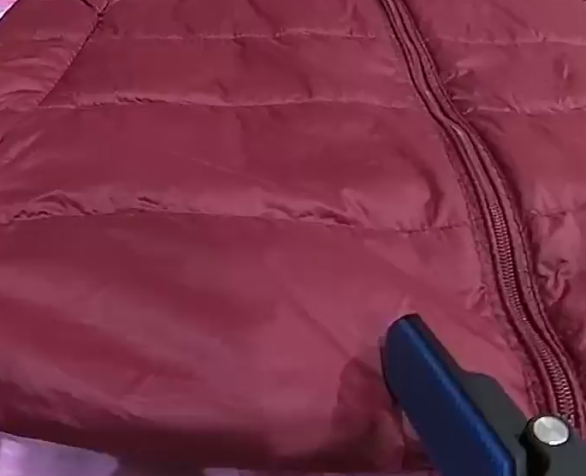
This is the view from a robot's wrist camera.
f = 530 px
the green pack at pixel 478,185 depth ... no green pack in this image
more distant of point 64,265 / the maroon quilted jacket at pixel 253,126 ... the maroon quilted jacket at pixel 253,126
